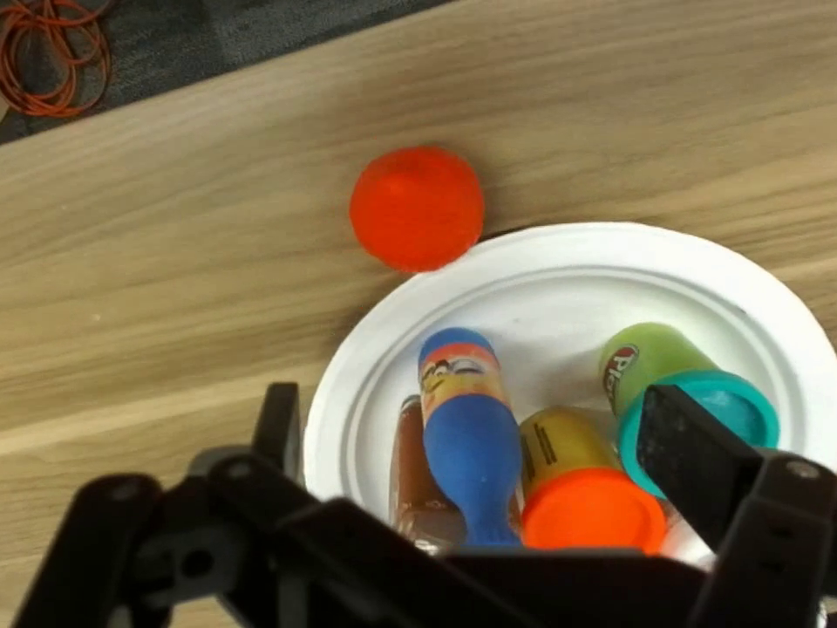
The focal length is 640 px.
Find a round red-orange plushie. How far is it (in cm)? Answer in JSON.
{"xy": [416, 206], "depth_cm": 20.1}
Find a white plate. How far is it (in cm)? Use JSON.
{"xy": [555, 284], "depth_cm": 25.2}
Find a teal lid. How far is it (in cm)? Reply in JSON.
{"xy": [718, 389], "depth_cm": 20.9}
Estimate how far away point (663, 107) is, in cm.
22.4
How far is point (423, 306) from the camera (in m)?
0.247
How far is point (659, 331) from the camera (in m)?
0.251
